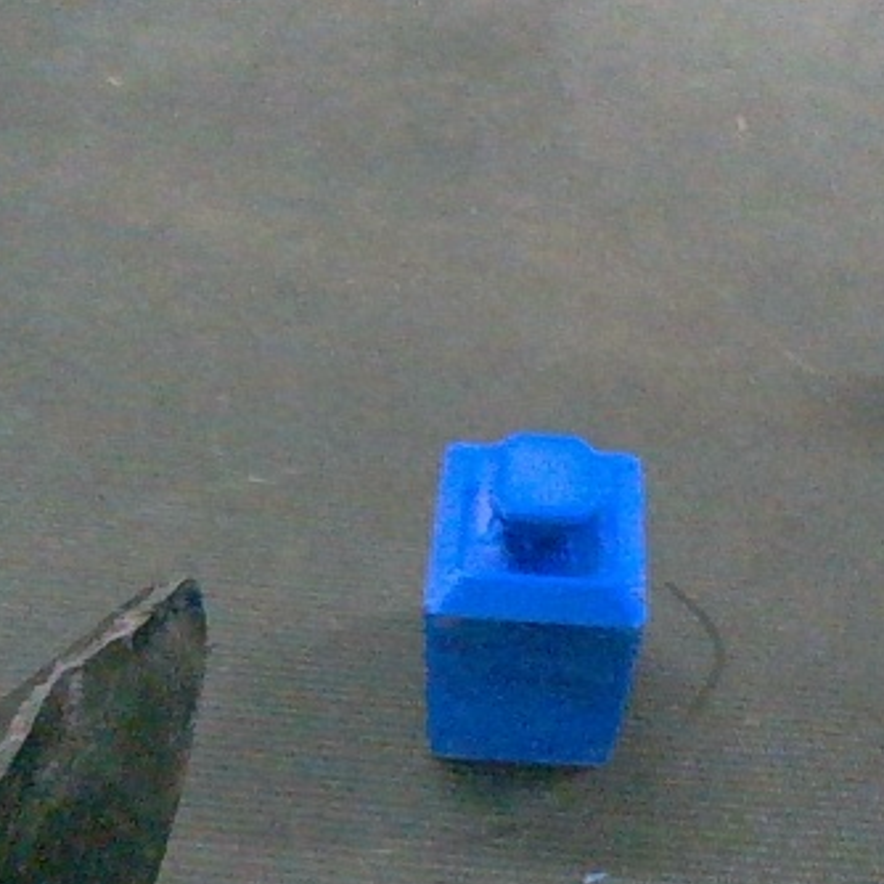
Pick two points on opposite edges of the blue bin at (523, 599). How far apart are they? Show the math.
True size ~ 4.5 cm
Edge pixels: (424, 599), (647, 599)
Size in the image = 647 - 424 = 223 px
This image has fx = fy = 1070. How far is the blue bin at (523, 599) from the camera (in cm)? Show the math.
Depth = focal length * true size / size in the image = 1070 * 4.5 / 223 = 21.6 cm
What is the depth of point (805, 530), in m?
0.324
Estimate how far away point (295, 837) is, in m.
0.250
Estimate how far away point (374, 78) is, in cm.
49.9
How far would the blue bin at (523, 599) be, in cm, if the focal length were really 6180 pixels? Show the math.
Depth = focal length * true size / size in the image = 6180 * 4.5 / 223 = 124.7 cm
